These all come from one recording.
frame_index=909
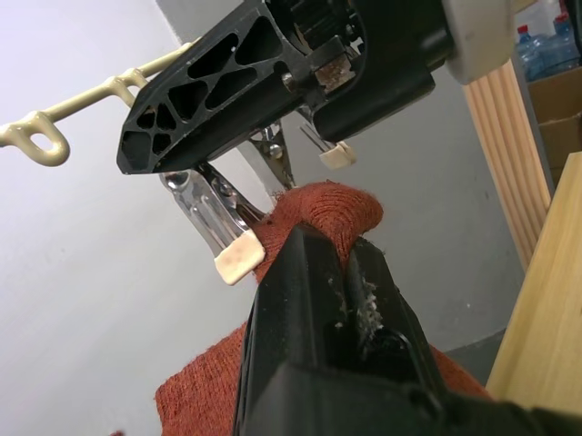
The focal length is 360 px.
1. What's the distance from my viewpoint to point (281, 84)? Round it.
Maybe 3 inches.
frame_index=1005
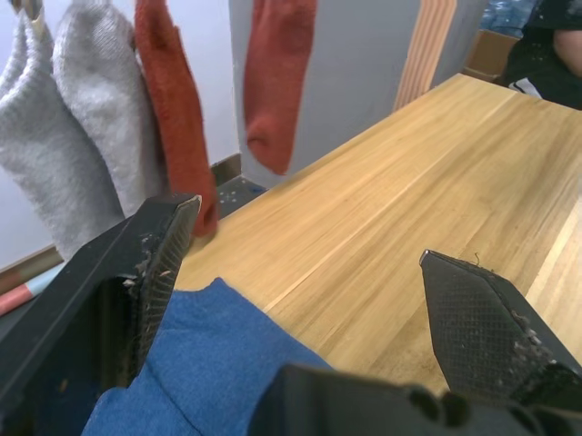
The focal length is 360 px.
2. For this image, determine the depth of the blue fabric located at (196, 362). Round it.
I'd estimate 8 inches.
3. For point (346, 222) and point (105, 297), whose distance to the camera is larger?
I think point (346, 222).
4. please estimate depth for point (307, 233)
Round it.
Maybe 12 inches.
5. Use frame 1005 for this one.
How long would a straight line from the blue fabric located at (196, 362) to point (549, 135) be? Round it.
Looks like 18 inches.
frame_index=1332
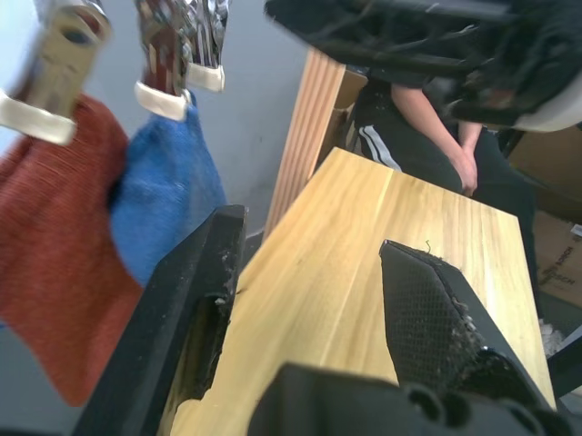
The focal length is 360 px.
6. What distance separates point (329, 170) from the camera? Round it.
Looks like 19 inches.
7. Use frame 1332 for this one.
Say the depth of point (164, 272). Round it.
Its depth is about 3 inches.
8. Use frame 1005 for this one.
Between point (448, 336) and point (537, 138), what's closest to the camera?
Point (448, 336) is the nearer one.
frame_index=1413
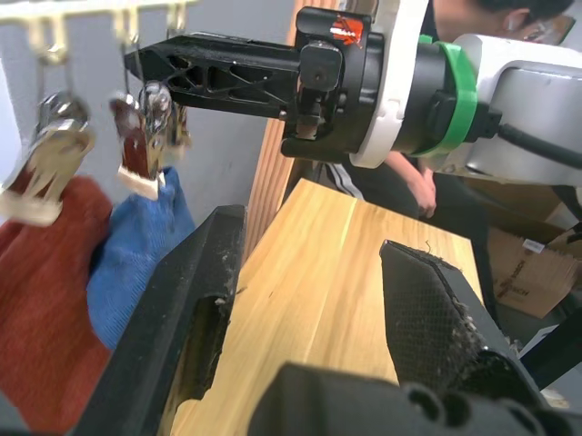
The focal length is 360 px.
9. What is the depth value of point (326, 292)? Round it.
Somewhere near 15 inches.
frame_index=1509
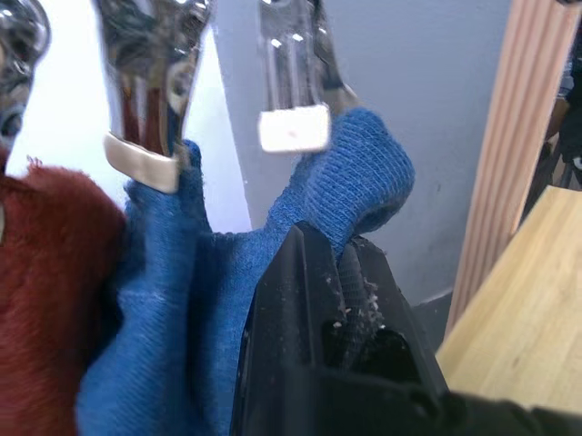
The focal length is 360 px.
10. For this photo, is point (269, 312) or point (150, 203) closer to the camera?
Point (269, 312) is closer.
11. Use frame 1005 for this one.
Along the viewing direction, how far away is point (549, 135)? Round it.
About 17 inches.
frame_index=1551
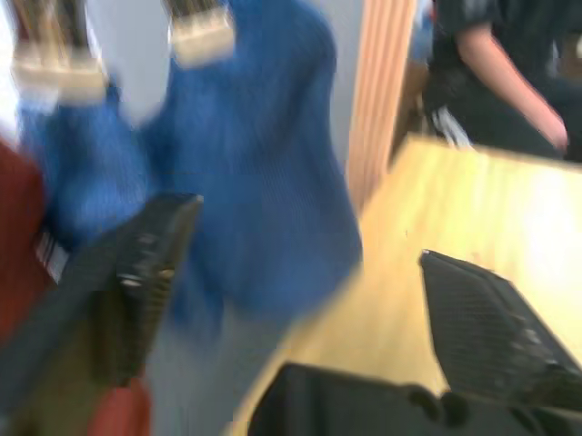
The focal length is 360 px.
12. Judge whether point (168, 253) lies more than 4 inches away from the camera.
No.
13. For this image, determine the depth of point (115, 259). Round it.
It's 3 inches away.
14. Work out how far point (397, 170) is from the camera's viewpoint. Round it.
Looks like 17 inches.
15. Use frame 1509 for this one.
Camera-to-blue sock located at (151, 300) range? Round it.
Around 3 inches.
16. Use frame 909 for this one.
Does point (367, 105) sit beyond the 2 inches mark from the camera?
Yes.
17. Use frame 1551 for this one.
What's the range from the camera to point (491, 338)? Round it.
It's about 3 inches away.
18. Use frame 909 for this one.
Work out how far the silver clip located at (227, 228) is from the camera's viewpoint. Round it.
About 5 inches.
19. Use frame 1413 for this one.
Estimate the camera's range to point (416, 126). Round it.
Somewhere near 6 inches.
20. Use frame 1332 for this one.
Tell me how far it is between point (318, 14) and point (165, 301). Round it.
Approximately 3 inches.
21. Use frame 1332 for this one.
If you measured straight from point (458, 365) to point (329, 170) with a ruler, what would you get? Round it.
Close to 17 inches.
